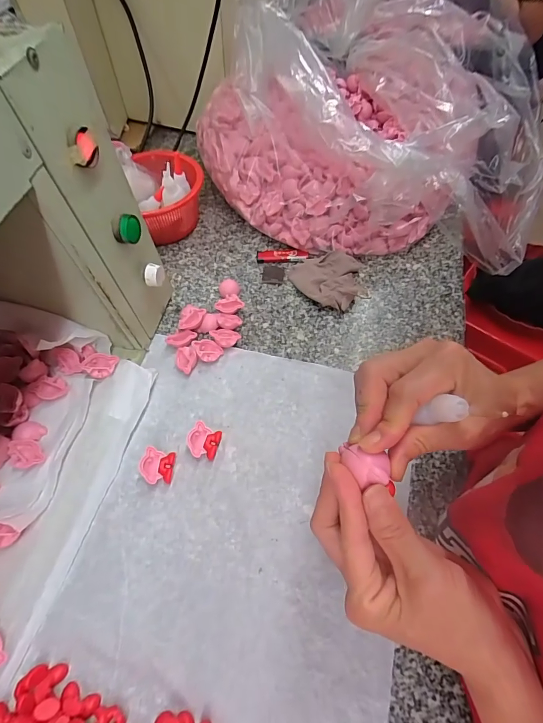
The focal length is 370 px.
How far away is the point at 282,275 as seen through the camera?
0.53m

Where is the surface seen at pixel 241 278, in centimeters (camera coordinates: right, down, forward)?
(-4.2, -11.8, 53.4)

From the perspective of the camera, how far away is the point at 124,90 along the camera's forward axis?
69.6cm

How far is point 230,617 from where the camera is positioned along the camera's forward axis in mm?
313

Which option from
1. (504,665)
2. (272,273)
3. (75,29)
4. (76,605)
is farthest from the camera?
(75,29)

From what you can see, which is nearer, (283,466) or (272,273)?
(283,466)

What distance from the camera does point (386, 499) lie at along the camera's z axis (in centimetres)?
20.0

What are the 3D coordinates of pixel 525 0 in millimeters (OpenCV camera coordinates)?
(610, -863, 890)

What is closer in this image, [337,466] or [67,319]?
[337,466]

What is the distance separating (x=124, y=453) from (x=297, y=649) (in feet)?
0.83

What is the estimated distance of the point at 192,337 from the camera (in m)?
0.46

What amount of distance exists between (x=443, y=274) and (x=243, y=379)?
0.32 meters

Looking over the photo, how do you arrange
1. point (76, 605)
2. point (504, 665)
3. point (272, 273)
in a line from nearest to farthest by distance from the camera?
point (504, 665)
point (76, 605)
point (272, 273)

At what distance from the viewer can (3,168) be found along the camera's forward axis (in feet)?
0.83

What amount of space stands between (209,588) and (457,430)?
26.1 centimetres

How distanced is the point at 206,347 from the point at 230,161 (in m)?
0.28

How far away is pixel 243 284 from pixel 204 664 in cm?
42.6

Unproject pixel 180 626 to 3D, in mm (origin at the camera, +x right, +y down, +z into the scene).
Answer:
(-78, 229, 311)

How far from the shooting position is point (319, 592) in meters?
0.32

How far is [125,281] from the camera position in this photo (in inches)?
15.84

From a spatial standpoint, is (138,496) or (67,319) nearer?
(138,496)

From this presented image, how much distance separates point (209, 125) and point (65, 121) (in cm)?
34.1

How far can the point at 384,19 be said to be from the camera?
0.65 meters
